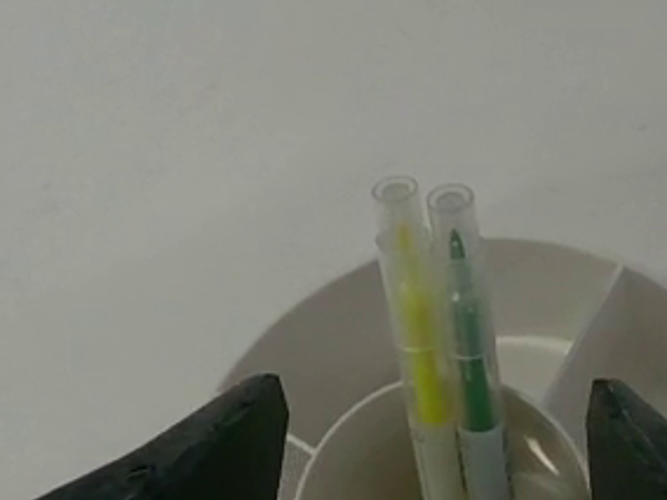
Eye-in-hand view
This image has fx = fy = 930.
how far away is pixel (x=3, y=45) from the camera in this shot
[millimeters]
452 millimeters, roughly.
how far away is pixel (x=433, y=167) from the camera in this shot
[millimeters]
345 millimeters, roughly.
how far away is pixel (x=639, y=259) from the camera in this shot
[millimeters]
302 millimeters, roughly.
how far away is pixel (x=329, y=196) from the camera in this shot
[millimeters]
355 millimeters, roughly.
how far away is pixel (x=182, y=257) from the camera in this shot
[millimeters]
366 millimeters, roughly.
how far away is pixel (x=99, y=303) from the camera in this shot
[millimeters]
369 millimeters, roughly.
